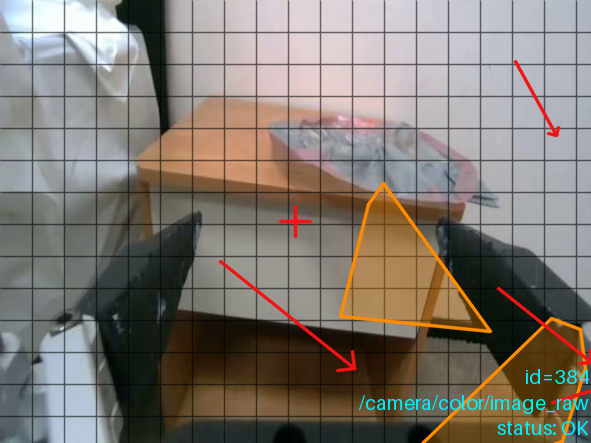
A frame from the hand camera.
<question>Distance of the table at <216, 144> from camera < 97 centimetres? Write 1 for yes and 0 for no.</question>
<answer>1</answer>
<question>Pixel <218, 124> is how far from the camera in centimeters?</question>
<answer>49.0 centimetres</answer>
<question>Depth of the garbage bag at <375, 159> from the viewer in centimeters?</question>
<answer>33.8 centimetres</answer>
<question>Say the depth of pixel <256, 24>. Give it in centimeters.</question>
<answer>58.9 centimetres</answer>
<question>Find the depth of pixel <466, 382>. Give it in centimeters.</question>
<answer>74.7 centimetres</answer>
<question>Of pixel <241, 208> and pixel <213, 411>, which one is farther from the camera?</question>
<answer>pixel <213, 411></answer>
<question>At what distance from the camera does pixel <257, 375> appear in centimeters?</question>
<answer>61.4 centimetres</answer>
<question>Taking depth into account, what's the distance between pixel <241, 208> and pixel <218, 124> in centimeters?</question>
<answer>17.9 centimetres</answer>
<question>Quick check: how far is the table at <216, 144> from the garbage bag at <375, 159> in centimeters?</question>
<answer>21.3 centimetres</answer>
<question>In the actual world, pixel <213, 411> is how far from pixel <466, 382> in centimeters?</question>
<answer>61.2 centimetres</answer>
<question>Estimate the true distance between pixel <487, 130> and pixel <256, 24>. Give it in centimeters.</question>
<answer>51.3 centimetres</answer>
